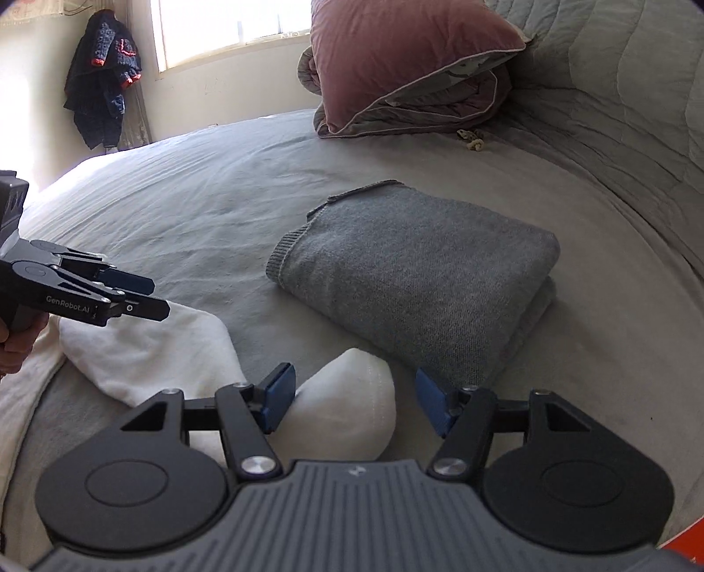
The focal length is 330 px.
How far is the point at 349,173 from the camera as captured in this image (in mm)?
466

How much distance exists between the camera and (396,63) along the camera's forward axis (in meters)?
0.47

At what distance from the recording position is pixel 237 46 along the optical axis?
5.999ft

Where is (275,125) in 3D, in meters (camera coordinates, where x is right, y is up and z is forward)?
(-0.267, 0.556, 0.974)

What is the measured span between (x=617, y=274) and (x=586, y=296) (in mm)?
55

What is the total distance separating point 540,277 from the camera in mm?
190

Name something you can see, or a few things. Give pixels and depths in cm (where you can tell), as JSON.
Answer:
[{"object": "dark jacket", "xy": [103, 83]}, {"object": "folded grey sweater", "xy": [418, 273], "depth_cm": 19.3}, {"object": "grey quilted headboard", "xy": [616, 110]}, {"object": "window", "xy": [229, 26]}, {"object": "pink pillow", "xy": [408, 57], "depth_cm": 45.8}]

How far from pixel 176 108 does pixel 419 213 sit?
8.919 ft

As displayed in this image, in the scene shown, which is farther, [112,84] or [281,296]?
[112,84]

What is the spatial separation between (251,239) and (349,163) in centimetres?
24.9

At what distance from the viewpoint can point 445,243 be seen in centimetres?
20.7

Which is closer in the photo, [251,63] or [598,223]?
[598,223]

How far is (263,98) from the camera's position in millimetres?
2065

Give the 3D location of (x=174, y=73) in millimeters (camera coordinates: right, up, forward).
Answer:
(-1421, 1723, 1859)

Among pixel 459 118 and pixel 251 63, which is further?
pixel 251 63

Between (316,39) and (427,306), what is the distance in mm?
684

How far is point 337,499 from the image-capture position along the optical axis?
1.90 inches

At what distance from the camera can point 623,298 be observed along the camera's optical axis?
201 mm
